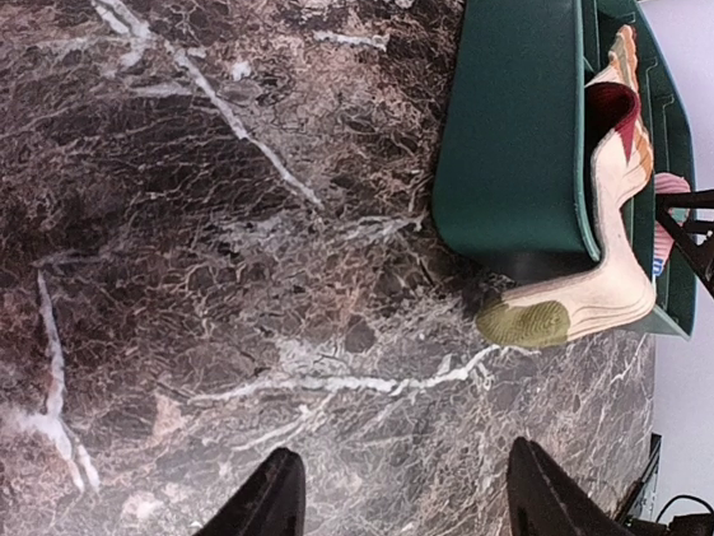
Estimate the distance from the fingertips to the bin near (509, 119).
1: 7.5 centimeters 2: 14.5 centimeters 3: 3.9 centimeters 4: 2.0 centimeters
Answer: 2
